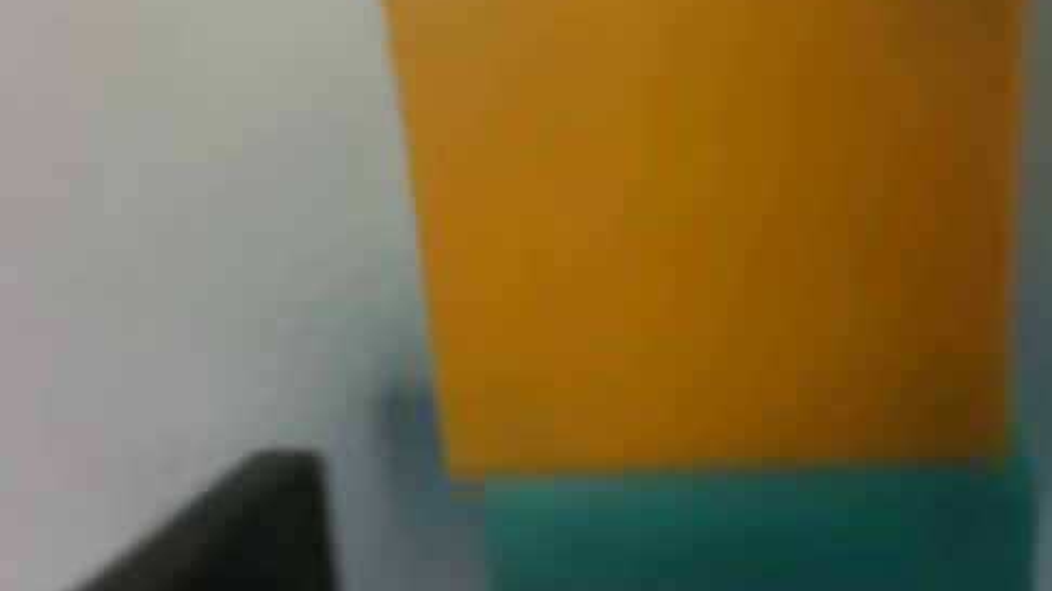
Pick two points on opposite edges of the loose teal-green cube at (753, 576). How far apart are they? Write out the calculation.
Physical span: about 4.2 cm
Edges: (490, 576), (1031, 576)
Span in pixels = 1031 - 490 = 541 px
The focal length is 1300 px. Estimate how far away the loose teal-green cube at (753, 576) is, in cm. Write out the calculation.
Distance from the camera = focal length * physical span / span in pixels = 1300 * 4.2 / 541 = 10.1 cm
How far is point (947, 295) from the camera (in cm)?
9.7
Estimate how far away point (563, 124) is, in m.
0.092
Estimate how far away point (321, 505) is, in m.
0.118
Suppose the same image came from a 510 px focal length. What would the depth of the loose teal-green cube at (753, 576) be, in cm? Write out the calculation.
Distance from the camera = focal length * physical span / span in pixels = 510 * 4.2 / 541 = 4.0 cm
